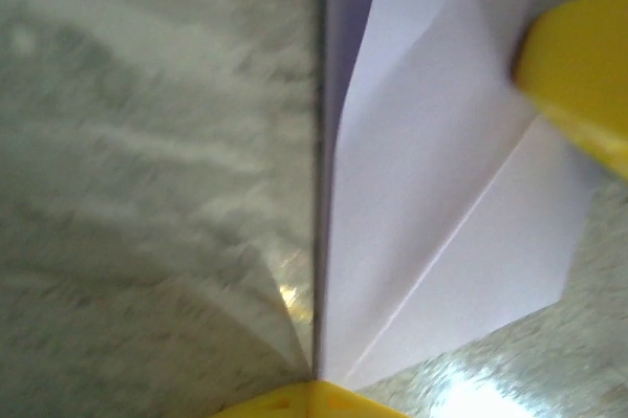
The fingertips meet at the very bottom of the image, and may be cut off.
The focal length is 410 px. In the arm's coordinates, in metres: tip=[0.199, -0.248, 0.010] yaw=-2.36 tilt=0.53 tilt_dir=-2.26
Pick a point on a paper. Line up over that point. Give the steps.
Paper: pixel (456, 194)
Where the gripper would land: (302, 405)
Offset right in the image ≈ 0.039 m
Offset up in the image ≈ 0.044 m
Image right, in the arm's axes = (cos(yaw), sin(yaw)) = (cos(-2.36), sin(-2.36)) = (-0.710, -0.704)
Image up, in the arm's axes = (-sin(yaw), cos(yaw)) = (0.704, -0.710)
Move = offset right * image right + offset up * image up = 0.039 * (-0.710, -0.704) + 0.044 * (0.704, -0.710) = (0.003, -0.059) m
Target = tip + move = (0.199, -0.248) + (0.003, -0.059) = (0.202, -0.307) m
Length of the move = sqrt(0.003^2 + (-0.059)^2) = 0.059 m
Lined up before the move (within 0.02 m)? 0.059 >= 0.02, so no
